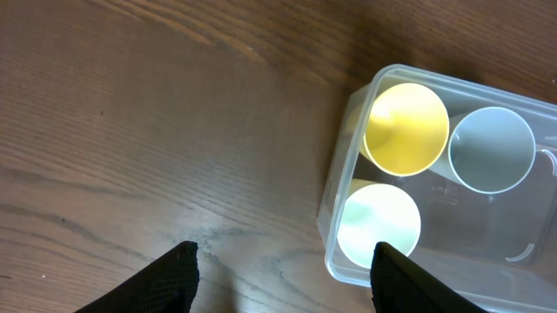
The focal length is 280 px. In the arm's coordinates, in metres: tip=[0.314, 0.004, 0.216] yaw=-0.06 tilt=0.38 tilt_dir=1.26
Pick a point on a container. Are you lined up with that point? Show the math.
Container: pixel (486, 249)
Spot straight below the gripper: (261, 168)
Offset right in the image ≈ 0.283 m
Offset up in the image ≈ -0.103 m
Image right, in the arm's axes = (cos(yaw), sin(yaw)) = (cos(-0.06), sin(-0.06)) = (0.998, -0.060)
Image up, in the arm's axes = (-sin(yaw), cos(yaw)) = (0.060, 0.998)
Move = offset right × image right + offset up × image up = 0.283 × (0.998, -0.060) + (-0.103) × (0.060, 0.998) = (0.276, -0.120) m
Target = tip + move = (0.314, 0.004) + (0.276, -0.120) = (0.590, -0.116) m
Distance to move = √(0.276² + (-0.120)²) = 0.301 m
Lined up (within 0.02 m)? 0.301 ≥ 0.02, so no
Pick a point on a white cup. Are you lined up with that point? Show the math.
White cup: pixel (486, 160)
Spot straight below the gripper: (261, 168)
Offset right in the image ≈ 0.230 m
Offset up in the image ≈ 0.015 m
Image right, in the arm's axes = (cos(yaw), sin(yaw)) = (cos(-0.06), sin(-0.06)) = (0.998, -0.060)
Image up, in the arm's axes = (-sin(yaw), cos(yaw)) = (0.060, 0.998)
Move = offset right × image right + offset up × image up = 0.230 × (0.998, -0.060) + 0.015 × (0.060, 0.998) = (0.230, 0.001) m
Target = tip + move = (0.314, 0.004) + (0.230, 0.001) = (0.544, 0.005) m
Distance to move = √(0.230² + 0.001²) = 0.230 m
Lined up (within 0.02 m)? 0.230 ≥ 0.02, so no
